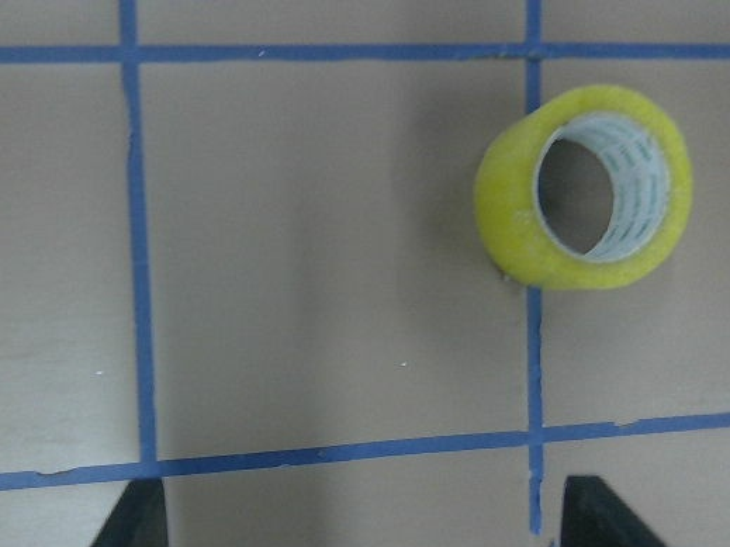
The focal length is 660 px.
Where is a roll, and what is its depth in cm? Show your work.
Position in the image: (611, 120)
Edge pixels: (474, 187), (691, 187)
Size in the image = 691 - 474 = 217 px
Real size ≈ 11.9 cm
Depth = focal length · real size / size in the image = 660 · 11.9 / 217 = 36.2 cm
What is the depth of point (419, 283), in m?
0.403
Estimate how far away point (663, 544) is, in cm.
11.5
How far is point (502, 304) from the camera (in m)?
0.410
